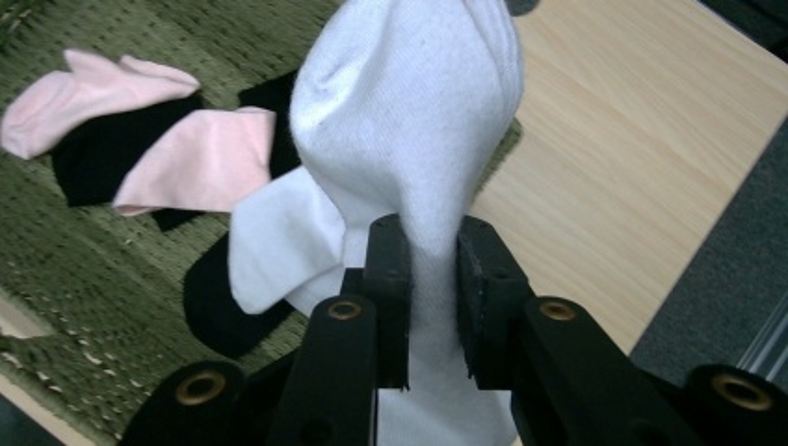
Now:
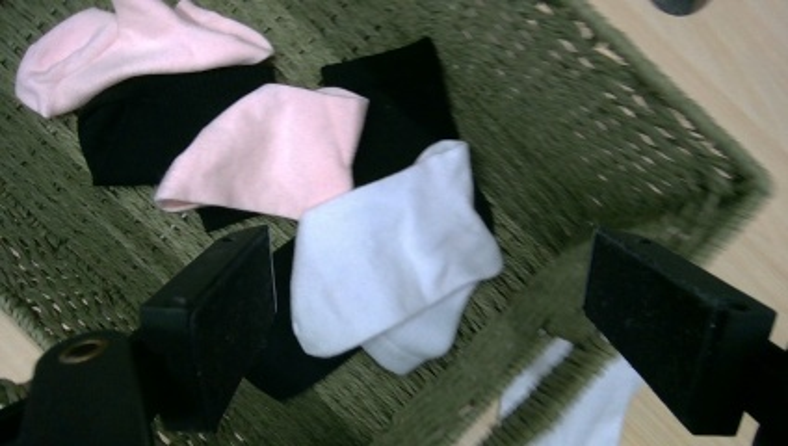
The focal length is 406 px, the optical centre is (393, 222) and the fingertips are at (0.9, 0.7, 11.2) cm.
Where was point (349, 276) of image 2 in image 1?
[270, 246]
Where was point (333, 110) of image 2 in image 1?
[248, 124]
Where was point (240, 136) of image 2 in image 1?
[177, 152]
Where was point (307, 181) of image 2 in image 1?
[234, 181]
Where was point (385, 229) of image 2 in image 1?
[297, 208]
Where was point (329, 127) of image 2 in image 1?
[246, 137]
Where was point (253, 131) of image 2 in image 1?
[188, 147]
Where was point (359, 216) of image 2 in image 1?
[276, 201]
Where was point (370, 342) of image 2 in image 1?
[292, 296]
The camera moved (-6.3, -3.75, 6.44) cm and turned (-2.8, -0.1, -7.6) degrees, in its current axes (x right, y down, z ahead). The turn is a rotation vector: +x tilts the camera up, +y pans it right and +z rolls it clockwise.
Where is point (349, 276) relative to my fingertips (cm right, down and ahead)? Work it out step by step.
Match in image 1: (270, 246)
Lens distortion: small
Corrected for the turn = (270, 246) rotated by (2.8, 0.1, 7.6) degrees = (270, 210)
Shift in x = 270 - 349 = -79 px
Pixels from centre = 270 - 393 = -123 px
Depth = (focal length * move right - pixels from centre * move ahead) / shift = (406 * (-6.3) - (-123) * 6.44) / (-79) = (-2557.8 - (-792.12)) / (-79) = -1765.68 / (-79) = 22.4 cm
Right of the camera = (x - centre x) * depth / focal length = (349 - 393) * 22.4 / 406 = -2.4 cm
Down from the camera = (y - centre y) * depth / focal length = (276 - 222) * 22.4 / 406 = 3.0 cm
Offset = (right, down, depth) - fingertips = (-2.4, 3.0, 22.4) - (0.9, 0.7, 11.2) = (-3.3, 2.3, 11.2) cm
Between the fingers? no
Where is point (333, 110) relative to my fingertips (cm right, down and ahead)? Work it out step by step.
Match in image 1: (248, 124)
Lens distortion: small
Corrected for the turn = (248, 124) rotated by (2.8, 0.1, 7.6) degrees = (262, 84)
Shift in x = 262 - 333 = -71 px
Pixels from centre = 262 - 393 = -131 px
Depth = (focal length * move right - pixels from centre * move ahead) / shift = (406 * (-6.3) - (-131) * 6.44) / (-71) = (-2557.8 - (-843.64)) / (-71) = -1714.16 / (-71) = 24.1 cm
Right of the camera = (x - centre x) * depth / focal length = (333 - 393) * 24.1 / 406 = -3.6 cm
Down from the camera = (y - centre y) * depth / focal length = (110 - 222) * 24.1 / 406 = -6.6 cm
Offset = (right, down, depth) - fingertips = (-3.6, -6.6, 24.1) - (0.9, 0.7, 11.2) = (-4.5, -7.3, 12.9) cm
Between the fingers? no
